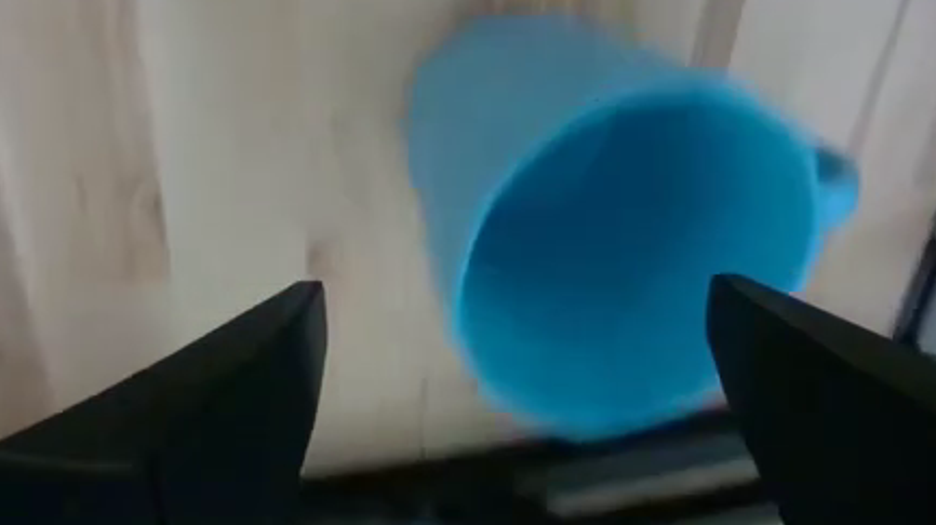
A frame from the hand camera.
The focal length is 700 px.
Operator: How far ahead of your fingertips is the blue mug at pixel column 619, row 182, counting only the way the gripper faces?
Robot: 4.3 in
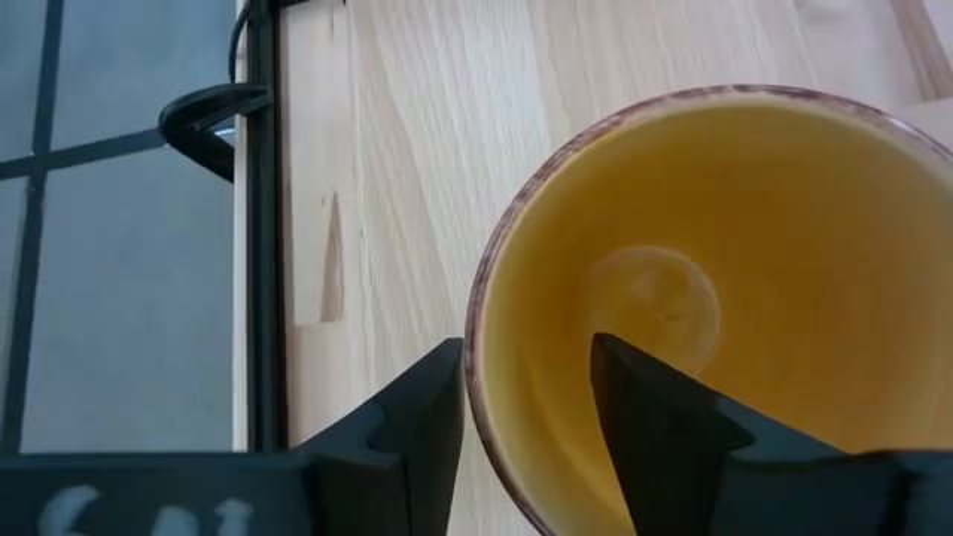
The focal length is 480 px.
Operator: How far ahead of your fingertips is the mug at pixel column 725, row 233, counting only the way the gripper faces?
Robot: 0.6 in
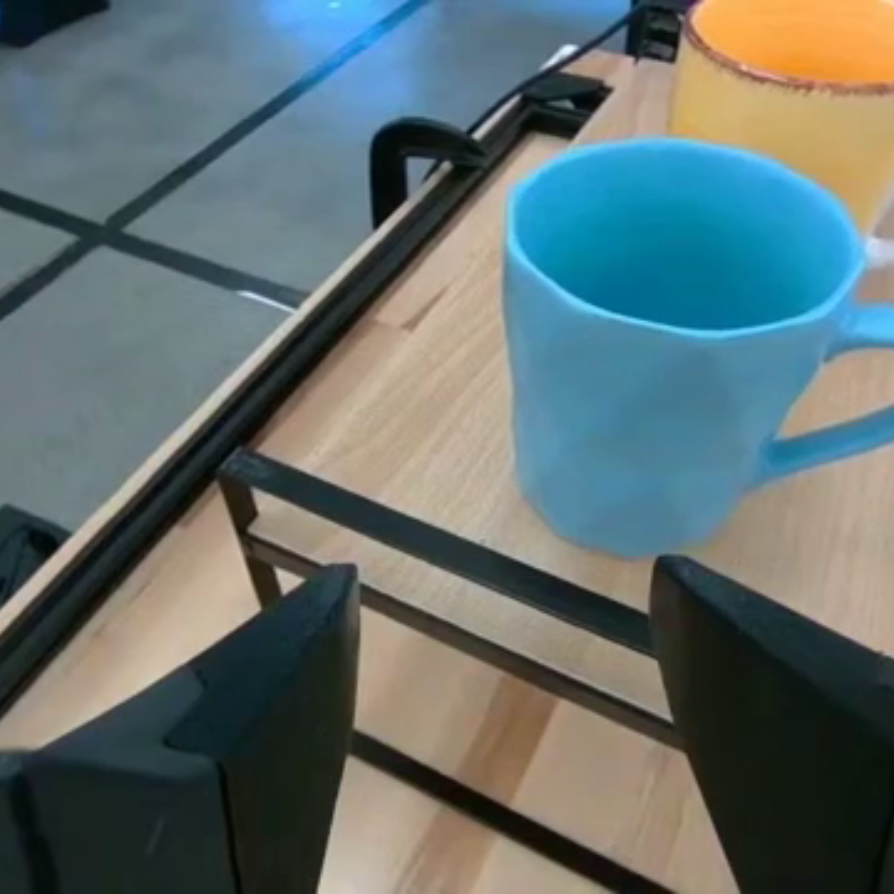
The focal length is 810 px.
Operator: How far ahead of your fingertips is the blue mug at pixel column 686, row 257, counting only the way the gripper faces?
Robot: 5.7 in
